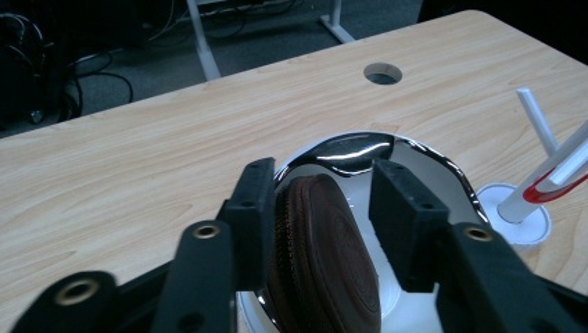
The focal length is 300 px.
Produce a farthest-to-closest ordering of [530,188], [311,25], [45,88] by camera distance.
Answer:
[311,25], [45,88], [530,188]

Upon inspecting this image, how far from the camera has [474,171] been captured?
29.4 cm

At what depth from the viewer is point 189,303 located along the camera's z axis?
0.048 meters

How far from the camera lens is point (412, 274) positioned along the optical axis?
75 mm

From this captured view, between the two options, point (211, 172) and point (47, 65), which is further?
point (47, 65)

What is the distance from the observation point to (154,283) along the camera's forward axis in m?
0.063

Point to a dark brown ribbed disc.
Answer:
[326,264]

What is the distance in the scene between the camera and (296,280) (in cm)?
9.3

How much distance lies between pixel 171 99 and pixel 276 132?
0.475 feet

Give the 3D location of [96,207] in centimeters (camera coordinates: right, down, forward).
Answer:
(-18.2, 3.7, 27.5)

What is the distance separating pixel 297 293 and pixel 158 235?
20.2 centimetres

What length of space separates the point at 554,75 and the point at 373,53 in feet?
0.760

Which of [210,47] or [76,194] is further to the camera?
[210,47]

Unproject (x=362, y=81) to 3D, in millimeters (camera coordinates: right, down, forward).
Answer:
(88, -110, 387)

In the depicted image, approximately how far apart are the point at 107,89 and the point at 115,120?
1.384m

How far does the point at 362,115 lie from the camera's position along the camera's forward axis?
1.136 feet

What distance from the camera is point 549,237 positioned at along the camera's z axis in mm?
250

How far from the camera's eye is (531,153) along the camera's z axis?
0.306 m
